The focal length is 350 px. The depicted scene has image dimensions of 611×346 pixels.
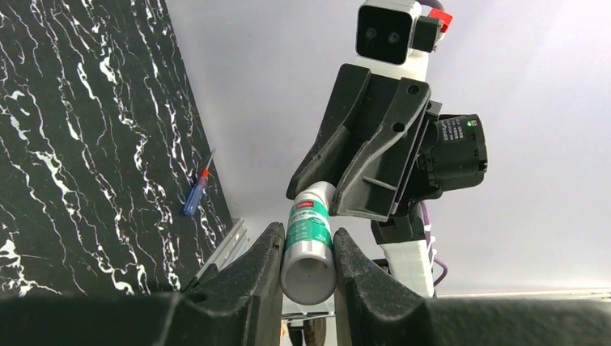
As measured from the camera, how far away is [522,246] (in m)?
0.81

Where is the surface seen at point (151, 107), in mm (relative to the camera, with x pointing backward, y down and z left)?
(-658, -121, 285)

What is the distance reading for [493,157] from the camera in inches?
29.13

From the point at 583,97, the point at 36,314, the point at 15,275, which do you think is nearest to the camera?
the point at 36,314

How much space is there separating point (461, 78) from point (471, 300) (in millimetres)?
755

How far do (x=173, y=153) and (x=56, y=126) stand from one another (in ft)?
0.82

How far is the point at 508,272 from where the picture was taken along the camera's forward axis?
0.84 meters

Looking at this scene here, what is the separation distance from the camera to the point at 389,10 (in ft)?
0.83

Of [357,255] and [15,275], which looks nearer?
[357,255]

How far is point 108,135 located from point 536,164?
82.1 cm

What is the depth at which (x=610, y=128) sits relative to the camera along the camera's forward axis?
2.208 feet

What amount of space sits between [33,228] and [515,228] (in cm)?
90.0

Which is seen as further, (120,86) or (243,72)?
(243,72)

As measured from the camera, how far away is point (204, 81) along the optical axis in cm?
82.0

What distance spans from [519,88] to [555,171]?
0.666 ft

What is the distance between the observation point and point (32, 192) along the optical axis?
42.3 cm

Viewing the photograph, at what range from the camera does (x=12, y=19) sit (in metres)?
0.43

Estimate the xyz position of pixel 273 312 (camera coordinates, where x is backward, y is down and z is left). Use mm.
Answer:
(-107, 43, 10)

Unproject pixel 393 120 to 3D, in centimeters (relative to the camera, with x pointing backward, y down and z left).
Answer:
(-23.1, -3.5, -5.8)

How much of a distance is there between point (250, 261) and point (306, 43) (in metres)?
0.73

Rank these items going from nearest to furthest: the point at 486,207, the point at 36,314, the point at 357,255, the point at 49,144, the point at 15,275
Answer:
the point at 36,314, the point at 357,255, the point at 15,275, the point at 49,144, the point at 486,207

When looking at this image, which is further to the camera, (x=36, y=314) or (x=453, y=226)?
(x=453, y=226)

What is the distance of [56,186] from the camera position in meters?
0.45
